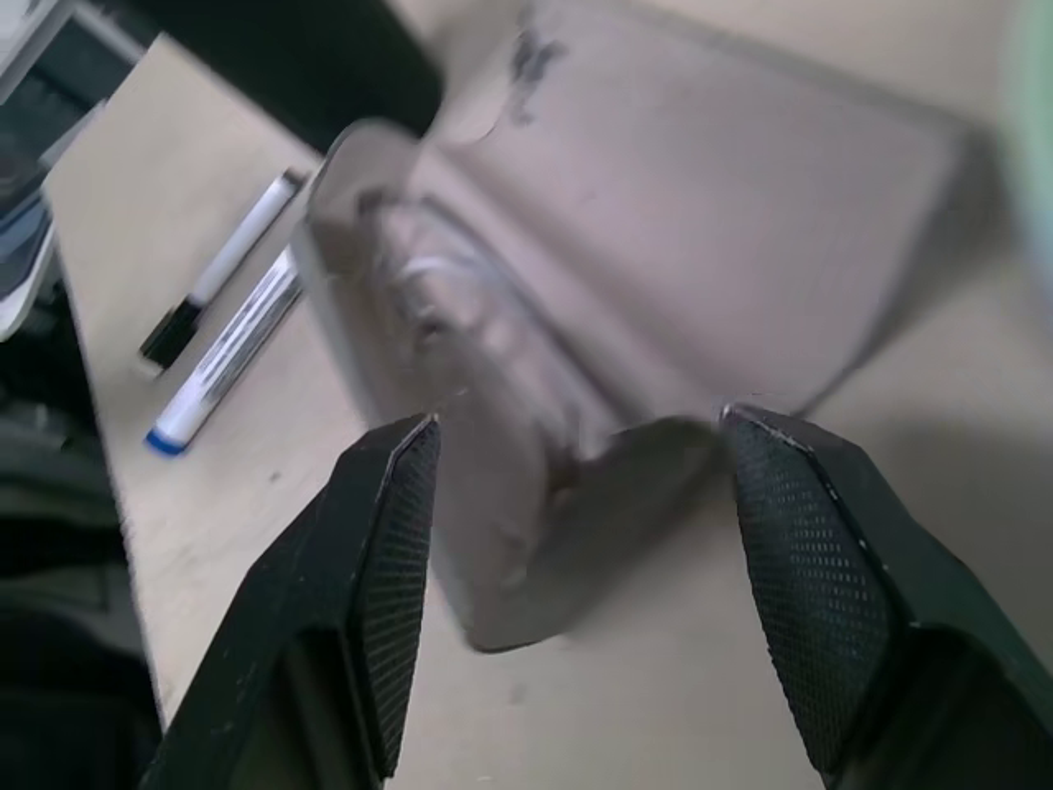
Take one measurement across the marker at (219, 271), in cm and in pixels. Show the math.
Actual size ~ 11.1 cm
Edge pixels: (146, 369), (294, 171)
Apparent size = sqrt((294 - 146)**2 + (369 - 171)**2) = 247 px
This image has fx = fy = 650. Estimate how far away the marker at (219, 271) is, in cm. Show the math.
Distance = focal length * actual size / apparent size = 650 * 11.1 / 247 = 29.2 cm
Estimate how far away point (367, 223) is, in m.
0.192
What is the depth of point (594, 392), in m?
0.133
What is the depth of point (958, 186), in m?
0.120
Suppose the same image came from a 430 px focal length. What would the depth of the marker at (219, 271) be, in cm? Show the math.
Distance = focal length * actual size / apparent size = 430 * 11.1 / 247 = 19.3 cm
